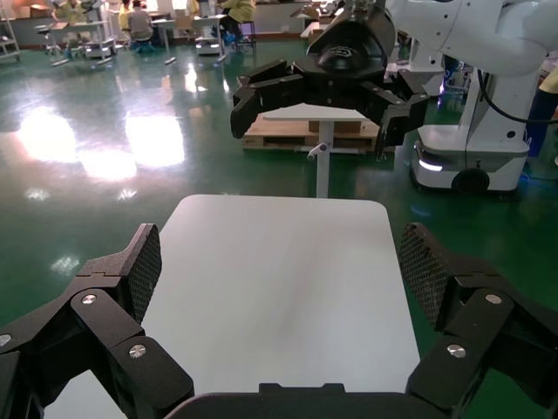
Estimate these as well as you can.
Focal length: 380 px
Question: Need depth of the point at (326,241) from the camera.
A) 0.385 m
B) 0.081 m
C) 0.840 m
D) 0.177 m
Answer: C) 0.840 m

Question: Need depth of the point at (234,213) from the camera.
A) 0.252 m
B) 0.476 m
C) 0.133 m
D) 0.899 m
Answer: D) 0.899 m

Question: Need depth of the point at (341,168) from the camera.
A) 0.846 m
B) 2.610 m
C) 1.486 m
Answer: B) 2.610 m

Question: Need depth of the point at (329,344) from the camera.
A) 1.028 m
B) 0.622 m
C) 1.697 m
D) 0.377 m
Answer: B) 0.622 m

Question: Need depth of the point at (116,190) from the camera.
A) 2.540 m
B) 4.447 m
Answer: A) 2.540 m

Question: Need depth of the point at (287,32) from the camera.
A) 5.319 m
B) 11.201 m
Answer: A) 5.319 m

